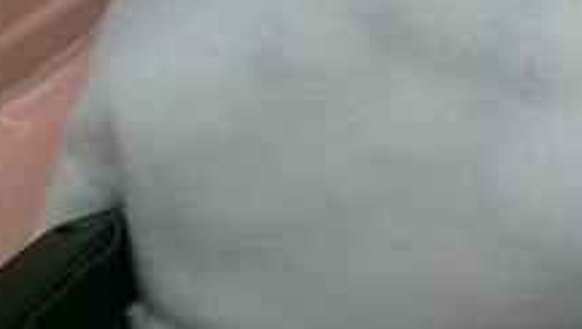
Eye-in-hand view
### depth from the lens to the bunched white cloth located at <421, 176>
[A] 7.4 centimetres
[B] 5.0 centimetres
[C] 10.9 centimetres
A

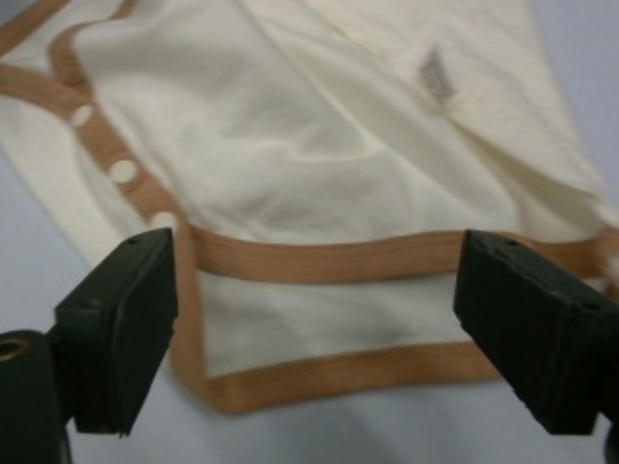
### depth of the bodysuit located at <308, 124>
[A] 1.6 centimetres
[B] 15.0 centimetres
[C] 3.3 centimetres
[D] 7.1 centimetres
B

